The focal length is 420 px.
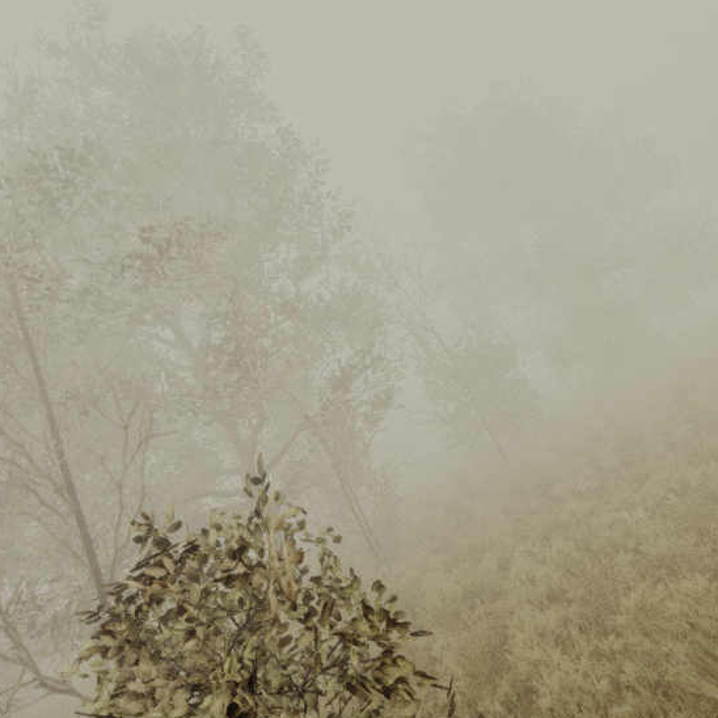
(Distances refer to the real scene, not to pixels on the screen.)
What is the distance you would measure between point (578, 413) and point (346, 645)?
1512 centimetres

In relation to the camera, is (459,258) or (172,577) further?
(459,258)

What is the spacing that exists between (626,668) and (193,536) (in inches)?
162

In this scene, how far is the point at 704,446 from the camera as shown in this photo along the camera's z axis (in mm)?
7482

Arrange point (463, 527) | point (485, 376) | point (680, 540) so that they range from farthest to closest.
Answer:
point (485, 376), point (463, 527), point (680, 540)

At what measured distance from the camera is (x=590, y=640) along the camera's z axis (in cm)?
508

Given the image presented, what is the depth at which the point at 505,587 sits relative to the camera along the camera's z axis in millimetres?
6505

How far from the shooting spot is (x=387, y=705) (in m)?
3.30

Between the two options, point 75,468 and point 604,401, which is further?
point 604,401

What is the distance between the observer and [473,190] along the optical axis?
23.7 m

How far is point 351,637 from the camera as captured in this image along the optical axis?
122 inches

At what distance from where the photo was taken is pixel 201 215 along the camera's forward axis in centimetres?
1505

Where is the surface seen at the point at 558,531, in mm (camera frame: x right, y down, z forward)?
(3420, 2917, 7306)

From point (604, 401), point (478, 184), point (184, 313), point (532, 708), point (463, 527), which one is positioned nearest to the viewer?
point (532, 708)

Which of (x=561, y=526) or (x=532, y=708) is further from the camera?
(x=561, y=526)

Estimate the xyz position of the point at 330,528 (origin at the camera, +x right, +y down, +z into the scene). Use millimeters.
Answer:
(-289, 1745, 4464)

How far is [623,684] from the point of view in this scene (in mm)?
4103

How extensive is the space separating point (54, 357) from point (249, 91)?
11.0m

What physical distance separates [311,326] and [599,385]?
15.5 metres

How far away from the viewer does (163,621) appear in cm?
395

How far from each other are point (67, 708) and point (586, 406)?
19936 millimetres

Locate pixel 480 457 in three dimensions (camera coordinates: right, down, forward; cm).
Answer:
(577, 463, 2014)

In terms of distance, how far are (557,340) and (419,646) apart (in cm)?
1841
